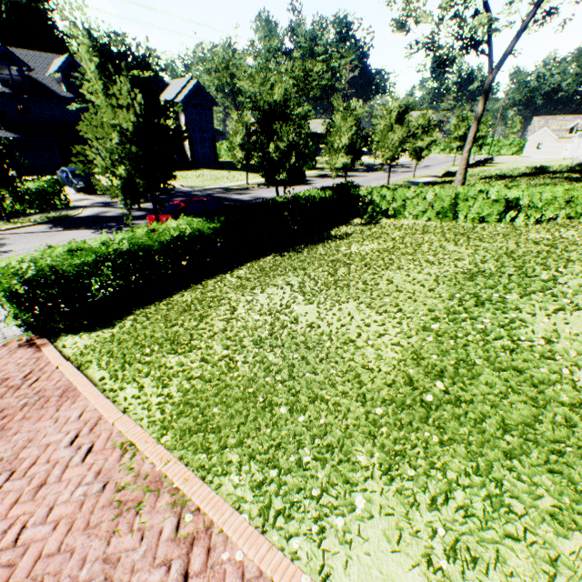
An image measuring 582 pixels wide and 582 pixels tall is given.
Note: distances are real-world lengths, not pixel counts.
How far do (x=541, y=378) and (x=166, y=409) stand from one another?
4.94 metres

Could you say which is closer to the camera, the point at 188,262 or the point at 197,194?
the point at 188,262

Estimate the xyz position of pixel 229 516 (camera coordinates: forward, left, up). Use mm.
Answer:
(2887, 609, -2242)

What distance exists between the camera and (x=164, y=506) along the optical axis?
3.06m

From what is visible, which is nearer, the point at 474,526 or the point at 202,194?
the point at 474,526

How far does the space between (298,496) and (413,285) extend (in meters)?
5.50

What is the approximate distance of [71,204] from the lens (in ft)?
68.5

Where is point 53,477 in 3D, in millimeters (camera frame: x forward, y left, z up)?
(3533, 2887, -2269)

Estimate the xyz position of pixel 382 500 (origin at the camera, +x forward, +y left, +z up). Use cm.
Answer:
(292, -92, -211)

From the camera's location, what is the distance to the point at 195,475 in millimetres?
3324

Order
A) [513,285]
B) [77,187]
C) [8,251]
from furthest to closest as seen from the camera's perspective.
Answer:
[77,187] > [8,251] > [513,285]

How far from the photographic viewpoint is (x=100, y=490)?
10.9 feet

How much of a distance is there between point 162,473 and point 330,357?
2.93 meters

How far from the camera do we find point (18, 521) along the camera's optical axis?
310 cm

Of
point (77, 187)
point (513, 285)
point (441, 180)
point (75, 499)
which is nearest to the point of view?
point (75, 499)

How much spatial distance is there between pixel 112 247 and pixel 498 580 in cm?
896

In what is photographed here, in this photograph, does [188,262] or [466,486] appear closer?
[466,486]

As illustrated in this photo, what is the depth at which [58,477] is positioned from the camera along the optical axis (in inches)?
139

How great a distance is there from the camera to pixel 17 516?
3146mm

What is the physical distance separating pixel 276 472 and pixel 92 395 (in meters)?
3.49

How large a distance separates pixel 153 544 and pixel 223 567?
747mm

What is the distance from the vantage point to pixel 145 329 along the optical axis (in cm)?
679

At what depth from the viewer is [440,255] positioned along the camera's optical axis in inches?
358
